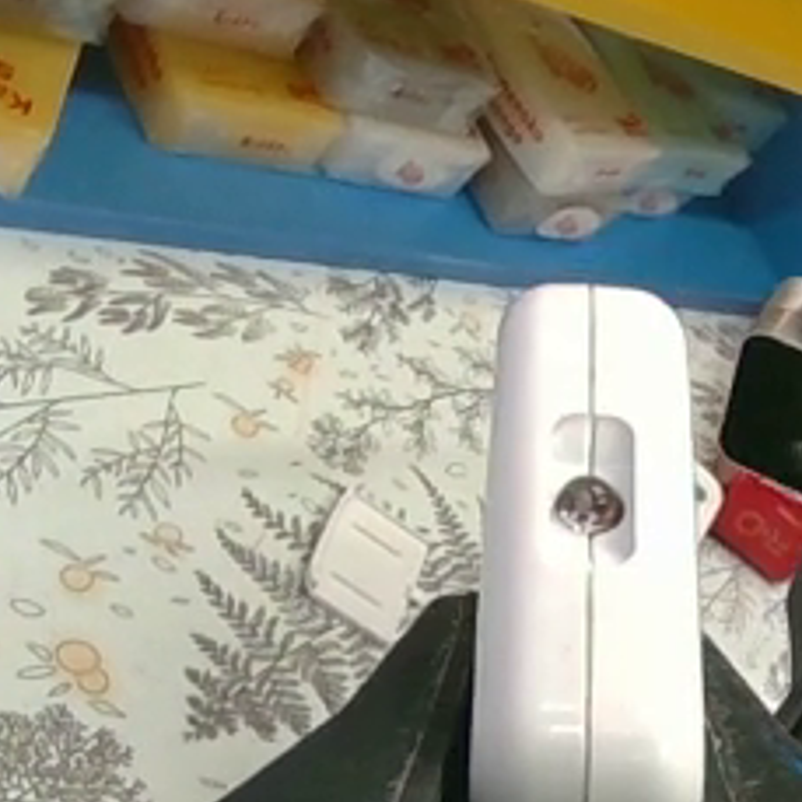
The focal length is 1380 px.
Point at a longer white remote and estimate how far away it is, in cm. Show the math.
Pixel: (586, 674)
Edges: (470, 732), (702, 734)
Size in pixels = √((702 − 470)² + (734 − 732)²) = 232 px
Actual size ≈ 1.7 cm
Distance = focal length × actual size / size in pixels = 1380 × 1.7 / 232 = 10.1 cm
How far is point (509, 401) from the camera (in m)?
0.11
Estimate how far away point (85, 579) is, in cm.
36.7
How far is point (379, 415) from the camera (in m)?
0.48
